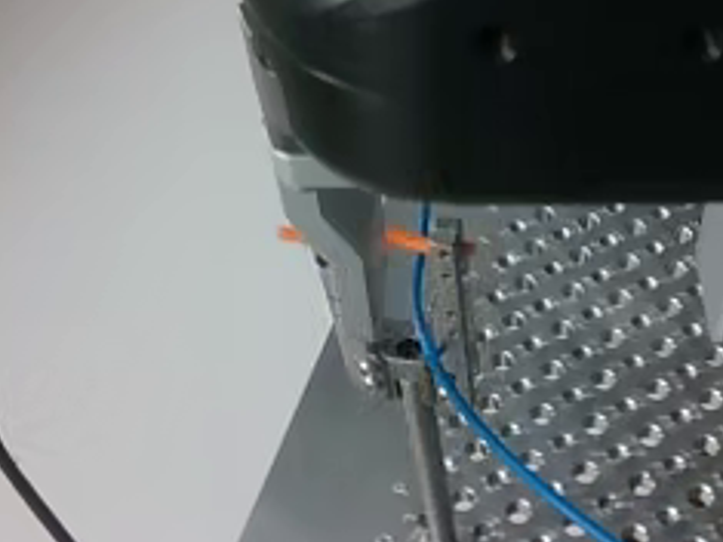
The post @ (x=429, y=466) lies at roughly 10.3 inches from the camera.
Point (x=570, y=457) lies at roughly 12.9 inches from the camera.
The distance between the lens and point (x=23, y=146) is 21.0 inches.
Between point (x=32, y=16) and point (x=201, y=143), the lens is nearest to point (x=201, y=143).
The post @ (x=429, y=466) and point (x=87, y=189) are 11.8 inches apart.
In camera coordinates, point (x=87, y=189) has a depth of 19.7 inches.
